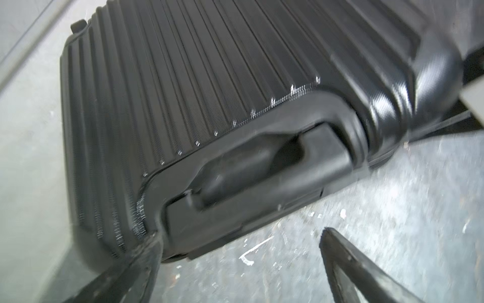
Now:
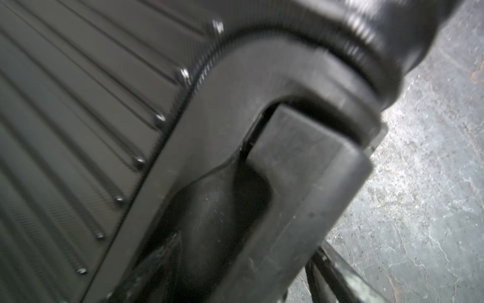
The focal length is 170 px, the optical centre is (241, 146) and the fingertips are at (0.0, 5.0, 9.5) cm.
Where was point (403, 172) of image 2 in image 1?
[377, 236]
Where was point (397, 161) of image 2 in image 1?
[377, 226]
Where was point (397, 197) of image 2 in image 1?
[365, 250]
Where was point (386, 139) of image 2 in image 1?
[376, 206]
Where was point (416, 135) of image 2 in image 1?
[399, 216]
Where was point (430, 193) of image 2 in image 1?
[390, 262]
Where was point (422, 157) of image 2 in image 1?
[397, 234]
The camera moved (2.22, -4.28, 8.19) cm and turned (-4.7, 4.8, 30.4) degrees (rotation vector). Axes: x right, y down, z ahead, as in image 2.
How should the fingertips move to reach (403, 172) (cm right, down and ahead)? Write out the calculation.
Match in image 1: (377, 236)
Lens distortion: small, but non-square pixels can throw off triangulation
Estimated depth ≈ 22.0 cm
Right of the camera ≈ 21.0 cm
Down from the camera ≈ 3.2 cm
Offset = (right, down, depth) - fingertips = (21.0, 3.2, 22.0) - (0.0, 5.0, 9.5) = (21.0, -1.8, 12.5) cm
Would closing now pinch that exact spot? no
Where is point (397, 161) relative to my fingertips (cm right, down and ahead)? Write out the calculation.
Match in image 1: (377, 226)
Lens distortion: small, but non-square pixels can throw off triangulation
Estimated depth ≈ 22.3 cm
Right of the camera ≈ 20.6 cm
Down from the camera ≈ 1.9 cm
Offset = (right, down, depth) - fingertips = (20.6, 1.9, 22.3) - (0.0, 5.0, 9.5) = (20.6, -3.1, 12.8) cm
Would closing now pinch that exact spot? no
